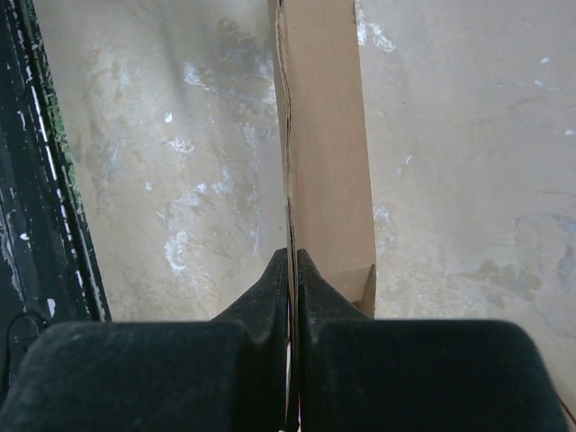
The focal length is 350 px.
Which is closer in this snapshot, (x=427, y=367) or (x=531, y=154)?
(x=427, y=367)

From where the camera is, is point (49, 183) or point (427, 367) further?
point (49, 183)

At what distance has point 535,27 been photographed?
0.329 meters

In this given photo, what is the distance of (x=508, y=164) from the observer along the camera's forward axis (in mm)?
331

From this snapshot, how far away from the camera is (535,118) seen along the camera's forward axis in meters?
0.329

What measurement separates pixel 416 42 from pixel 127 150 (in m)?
0.301

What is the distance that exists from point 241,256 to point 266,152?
0.343 ft

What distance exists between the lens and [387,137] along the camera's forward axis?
337 mm

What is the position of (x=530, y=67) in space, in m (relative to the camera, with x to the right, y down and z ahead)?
(0.223, -0.144, 0.329)

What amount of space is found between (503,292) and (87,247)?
410 mm

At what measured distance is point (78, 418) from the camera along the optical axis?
0.030 meters

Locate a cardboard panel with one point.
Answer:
(324, 135)

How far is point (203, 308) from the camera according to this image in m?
0.349

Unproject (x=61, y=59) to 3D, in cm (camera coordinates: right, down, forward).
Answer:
(-23.6, -16.4, 35.4)

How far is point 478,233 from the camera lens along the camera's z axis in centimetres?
33.3

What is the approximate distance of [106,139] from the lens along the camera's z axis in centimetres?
35.3

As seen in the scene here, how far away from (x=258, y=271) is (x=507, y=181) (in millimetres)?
252

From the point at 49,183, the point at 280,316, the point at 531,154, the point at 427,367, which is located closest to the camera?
the point at 427,367
